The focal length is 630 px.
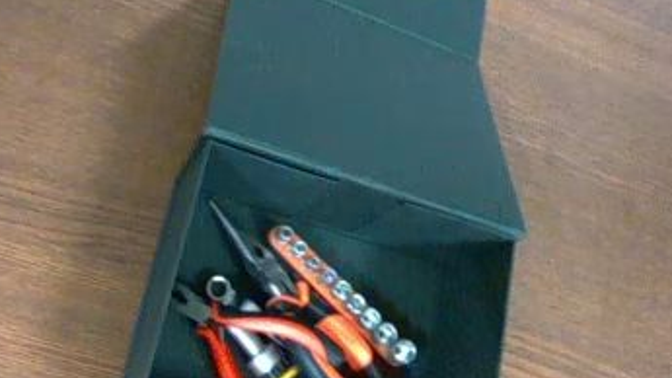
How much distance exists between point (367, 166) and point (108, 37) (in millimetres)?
193

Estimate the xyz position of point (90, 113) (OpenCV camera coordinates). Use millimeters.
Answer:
(-156, -48, 390)

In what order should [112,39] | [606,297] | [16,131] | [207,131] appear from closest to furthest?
1. [207,131]
2. [16,131]
3. [112,39]
4. [606,297]

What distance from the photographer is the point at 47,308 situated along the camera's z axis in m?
0.348

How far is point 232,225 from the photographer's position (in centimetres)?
39.6

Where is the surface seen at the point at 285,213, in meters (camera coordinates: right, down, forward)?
(-0.034, 0.016, 0.416)

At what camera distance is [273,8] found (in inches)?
17.50

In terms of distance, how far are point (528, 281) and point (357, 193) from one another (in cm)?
18.8

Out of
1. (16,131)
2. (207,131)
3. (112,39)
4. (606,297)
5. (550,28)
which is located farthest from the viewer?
(550,28)

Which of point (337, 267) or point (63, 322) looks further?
point (337, 267)

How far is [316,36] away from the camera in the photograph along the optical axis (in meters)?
0.444

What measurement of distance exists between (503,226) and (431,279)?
0.266 ft

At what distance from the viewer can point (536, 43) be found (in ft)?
1.832

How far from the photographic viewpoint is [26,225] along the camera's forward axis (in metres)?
0.356

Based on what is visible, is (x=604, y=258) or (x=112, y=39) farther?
(x=604, y=258)

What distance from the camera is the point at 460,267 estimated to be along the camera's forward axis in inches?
16.91

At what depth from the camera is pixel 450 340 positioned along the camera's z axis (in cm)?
41.7

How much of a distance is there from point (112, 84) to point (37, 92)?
0.047 meters

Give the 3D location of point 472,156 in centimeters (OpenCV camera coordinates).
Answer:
(8.6, -2.0, 42.4)

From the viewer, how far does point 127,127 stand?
39.7 cm

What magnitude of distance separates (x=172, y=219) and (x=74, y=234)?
0.209ft

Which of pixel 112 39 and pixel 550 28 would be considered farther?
pixel 550 28

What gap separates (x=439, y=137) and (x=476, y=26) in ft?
0.511
